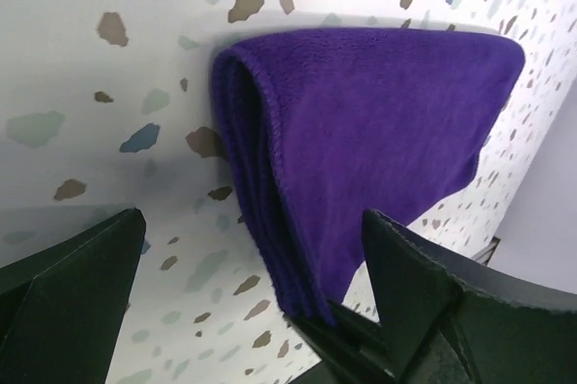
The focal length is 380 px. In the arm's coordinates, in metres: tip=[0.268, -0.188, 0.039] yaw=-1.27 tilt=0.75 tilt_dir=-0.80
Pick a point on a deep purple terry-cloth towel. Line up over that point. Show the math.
Deep purple terry-cloth towel: at (344, 121)
Spot straight below the gripper: (207, 181)
Gap right in the image ≈ 0.072 m
Gap up in the image ≈ 0.013 m
Image right, in the arm's axes = (cos(yaw), sin(yaw)) = (cos(-1.27), sin(-1.27)) = (0.296, -0.955)
Image up, in the arm's axes = (-sin(yaw), cos(yaw)) = (0.955, 0.296)
Move = gap right × image right + gap up × image up = 0.072 × (0.296, -0.955) + 0.013 × (0.955, 0.296) = (0.034, -0.065) m
New position = tip + move = (0.268, -0.188) + (0.034, -0.065) = (0.302, -0.253) m
Length of the move = √(0.034² + (-0.065)²) = 0.073 m
Lined up before the move (within 0.02 m)? 0.073 ≥ 0.02, so no
